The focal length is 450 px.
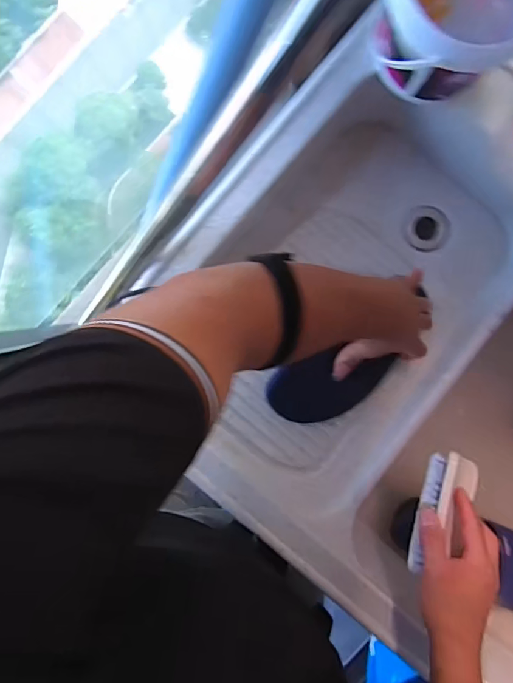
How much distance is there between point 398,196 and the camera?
616 mm

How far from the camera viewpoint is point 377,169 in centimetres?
61.7

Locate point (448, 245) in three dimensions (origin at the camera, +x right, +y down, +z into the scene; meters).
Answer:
(0.276, -0.138, 0.619)

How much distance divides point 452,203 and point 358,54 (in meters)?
0.249

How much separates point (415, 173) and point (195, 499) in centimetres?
55.0

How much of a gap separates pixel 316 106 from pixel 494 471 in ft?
2.251

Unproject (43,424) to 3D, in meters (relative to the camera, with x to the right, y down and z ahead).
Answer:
(-0.080, 0.030, 0.174)

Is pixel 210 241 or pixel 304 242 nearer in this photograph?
pixel 210 241

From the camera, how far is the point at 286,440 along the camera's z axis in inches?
22.25

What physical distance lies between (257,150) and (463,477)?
442 mm

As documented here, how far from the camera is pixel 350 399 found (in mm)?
567

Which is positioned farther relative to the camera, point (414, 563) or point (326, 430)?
point (326, 430)

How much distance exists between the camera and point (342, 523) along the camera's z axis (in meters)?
0.548

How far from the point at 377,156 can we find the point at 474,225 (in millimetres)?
166

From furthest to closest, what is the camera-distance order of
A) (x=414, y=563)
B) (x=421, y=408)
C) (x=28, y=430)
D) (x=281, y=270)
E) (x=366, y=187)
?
(x=366, y=187)
(x=421, y=408)
(x=414, y=563)
(x=281, y=270)
(x=28, y=430)

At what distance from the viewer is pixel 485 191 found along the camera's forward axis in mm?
578

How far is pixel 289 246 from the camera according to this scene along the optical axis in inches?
23.30

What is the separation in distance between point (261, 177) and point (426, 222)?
0.268m

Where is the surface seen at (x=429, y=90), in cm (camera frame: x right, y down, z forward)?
(18.3, -26.5, 44.4)

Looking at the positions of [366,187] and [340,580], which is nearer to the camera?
[340,580]

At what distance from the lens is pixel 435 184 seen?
1.979ft

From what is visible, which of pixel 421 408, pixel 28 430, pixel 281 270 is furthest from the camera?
pixel 421 408

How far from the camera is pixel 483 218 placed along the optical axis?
1.943ft
